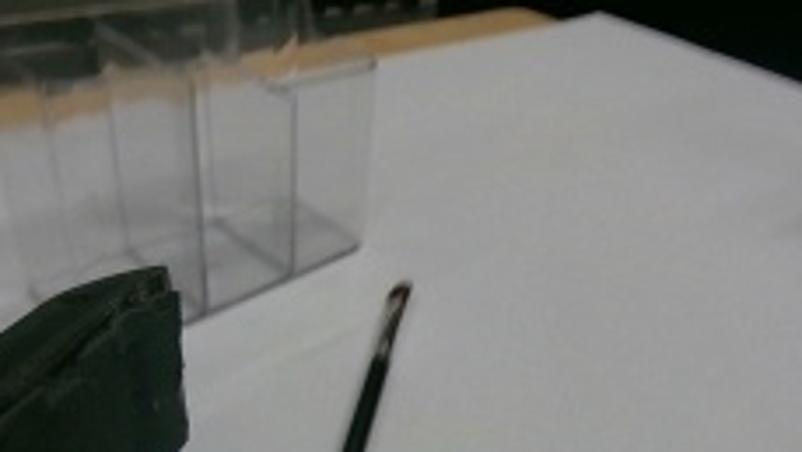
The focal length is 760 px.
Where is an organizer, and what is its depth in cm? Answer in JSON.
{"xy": [176, 106], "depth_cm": 24.0}
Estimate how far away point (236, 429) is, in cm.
24.8
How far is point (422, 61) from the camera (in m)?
0.569
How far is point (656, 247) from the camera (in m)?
0.390
